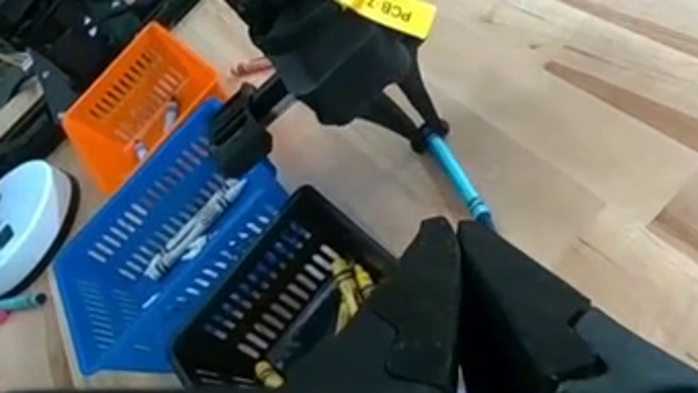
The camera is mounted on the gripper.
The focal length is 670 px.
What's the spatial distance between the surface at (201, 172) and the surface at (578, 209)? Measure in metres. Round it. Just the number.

0.26

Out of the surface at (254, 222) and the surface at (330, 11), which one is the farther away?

surface at (254, 222)

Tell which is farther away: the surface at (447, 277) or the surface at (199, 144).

surface at (199, 144)

